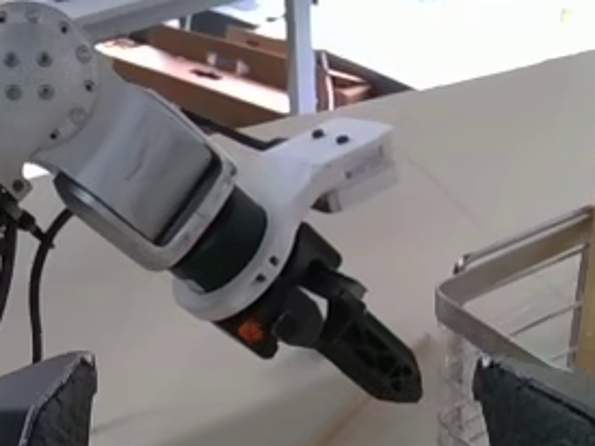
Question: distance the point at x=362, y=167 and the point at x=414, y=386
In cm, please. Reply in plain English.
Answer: About 10.9 cm.

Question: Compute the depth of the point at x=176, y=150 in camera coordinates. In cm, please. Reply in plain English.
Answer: The depth is 34.3 cm.

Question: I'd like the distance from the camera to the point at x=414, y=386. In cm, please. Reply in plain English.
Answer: The depth is 42.5 cm.

